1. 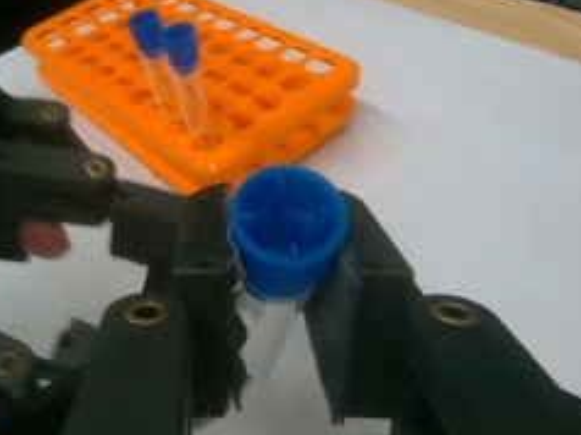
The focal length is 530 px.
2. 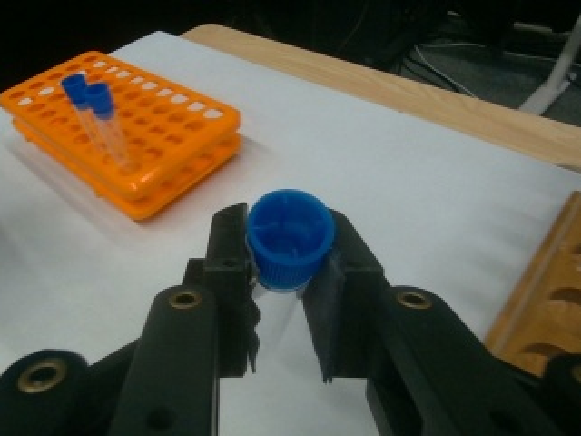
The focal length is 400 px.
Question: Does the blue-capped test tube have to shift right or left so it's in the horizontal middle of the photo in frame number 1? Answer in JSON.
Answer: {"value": "right"}

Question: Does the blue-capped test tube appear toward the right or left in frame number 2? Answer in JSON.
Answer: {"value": "left"}

